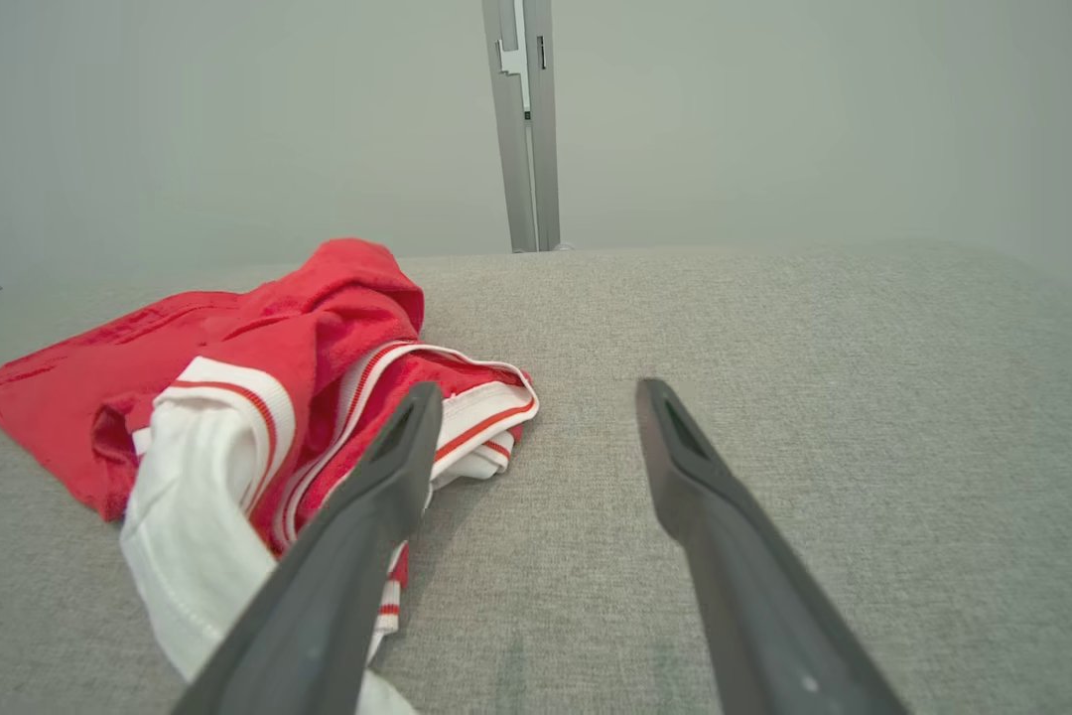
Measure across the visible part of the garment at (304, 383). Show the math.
True size ~ 16.9 cm
Endpoints: (102, 518), (424, 304)
Size in pixels = sqrt((424 - 102)**2 + (518 - 304)**2) = 387 px
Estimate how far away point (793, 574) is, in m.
0.06
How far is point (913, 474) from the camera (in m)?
0.20
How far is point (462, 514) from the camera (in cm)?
19.9
